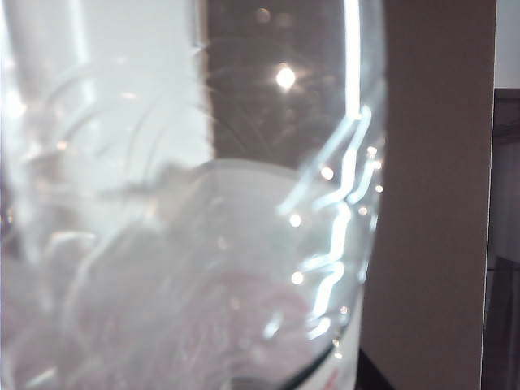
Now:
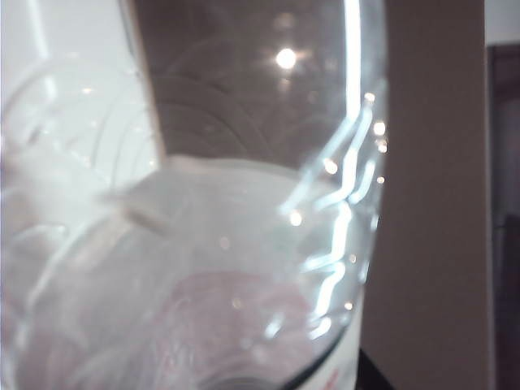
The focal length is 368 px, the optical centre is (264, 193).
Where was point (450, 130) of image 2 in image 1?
[455, 170]
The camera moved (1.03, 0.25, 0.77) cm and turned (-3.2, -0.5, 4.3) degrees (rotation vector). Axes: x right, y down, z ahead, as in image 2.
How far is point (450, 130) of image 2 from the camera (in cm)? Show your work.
In image 1: (455, 170)
Lens distortion: small
Corrected for the turn = (455, 170) rotated by (3.2, 0.5, -4.3) degrees = (457, 135)
Disparity in x = 457 - 450 = 7 px, too small to triangulate
Depth by eye: about 33.3 cm
